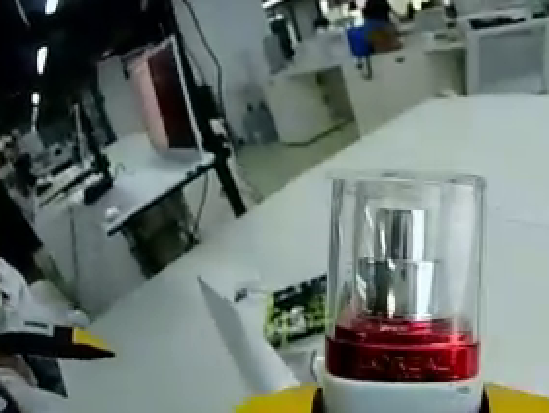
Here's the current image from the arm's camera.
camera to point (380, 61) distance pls Close to 277.5cm.
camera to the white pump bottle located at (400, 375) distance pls Close to 8.0cm.
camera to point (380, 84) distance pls Close to 287.6cm.
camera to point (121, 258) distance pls Close to 191.4cm.
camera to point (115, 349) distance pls Close to 57.3cm.
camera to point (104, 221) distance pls Close to 77.3cm.
